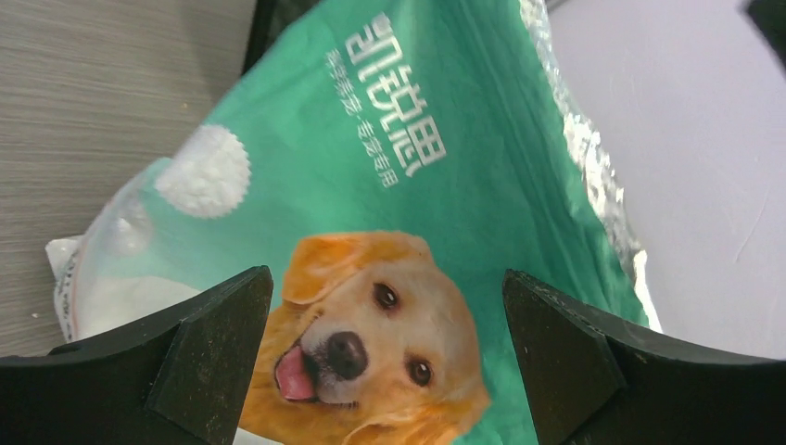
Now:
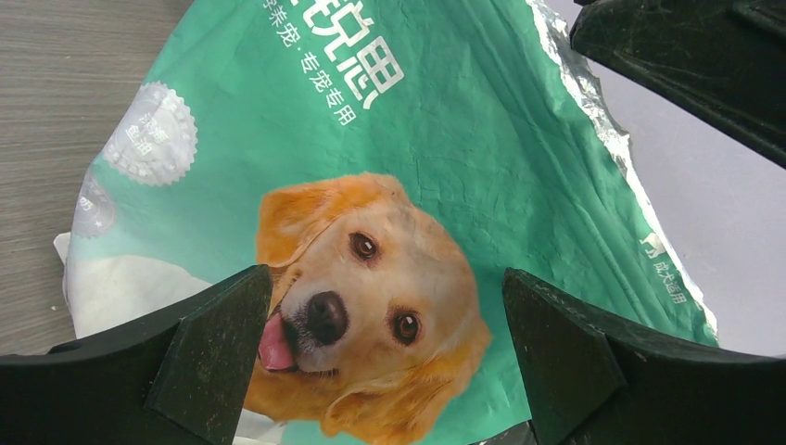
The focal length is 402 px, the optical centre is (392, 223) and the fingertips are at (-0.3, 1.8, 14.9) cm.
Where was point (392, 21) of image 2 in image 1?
[442, 106]
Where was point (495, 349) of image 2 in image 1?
[493, 411]
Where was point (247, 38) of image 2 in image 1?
[312, 101]
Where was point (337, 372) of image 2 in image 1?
[358, 404]
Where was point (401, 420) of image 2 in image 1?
out of view
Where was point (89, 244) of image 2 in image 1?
[115, 263]
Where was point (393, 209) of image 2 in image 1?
[418, 268]
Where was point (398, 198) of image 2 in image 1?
[423, 259]
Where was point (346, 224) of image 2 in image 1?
[372, 274]
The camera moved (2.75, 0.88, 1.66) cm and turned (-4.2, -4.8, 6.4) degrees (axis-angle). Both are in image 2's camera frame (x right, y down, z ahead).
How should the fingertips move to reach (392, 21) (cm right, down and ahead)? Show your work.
Same point in image 1: (442, 106)
Lens distortion: small
Without the rotation = (442, 106) rotated by (4.2, 4.8, -6.4) degrees = (463, 65)
Disparity in x = 463 − 392 = 71 px
Pixels from centre = 463 − 392 = 71 px
Depth = (focal length × move right − pixels from centre × move ahead) / disparity = (402 × 2.75 − 71 × 1.66) / 71 = (1105.5 − 117.86) / 71 = 987.64 / 71 = 13.9 cm
Right of the camera = (x − centre x) × depth / focal length = (392 − 392) × 13.9 / 402 = 0.0 cm
Down from the camera = (y − centre y) × depth / focal length = (21 − 223) × 13.9 / 402 = -7.0 cm
Offset = (right, down, depth) − fingertips = (0.0, -7.0, 13.9) − (-0.3, 1.8, 14.9) = (0.3, -8.8, -1.0) cm
Would closing now pinch that exact spot? no
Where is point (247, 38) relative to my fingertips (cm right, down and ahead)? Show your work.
Same point in image 1: (312, 101)
Lens distortion: small
Without the rotation = (312, 101) rotated by (4.2, 4.8, -6.4) degrees = (330, 78)
Disparity in x = 330 − 247 = 83 px
Pixels from centre = 330 − 392 = -62 px
Depth = (focal length × move right − pixels from centre × move ahead) / disparity = (402 × 2.75 − (-62) × 1.66) / 83 = (1105.5 − (-102.92)) / 83 = 1208.42 / 83 = 14.6 cm
Right of the camera = (x − centre x) × depth / focal length = (247 − 392) × 14.6 / 402 = -5.3 cm
Down from the camera = (y − centre y) × depth / focal length = (38 − 223) × 14.6 / 402 = -6.7 cm
Offset = (right, down, depth) − fingertips = (-5.3, -6.7, 14.6) − (-0.3, 1.8, 14.9) = (-5.0, -8.5, -0.3) cm
Would closing now pinch that exact spot? no
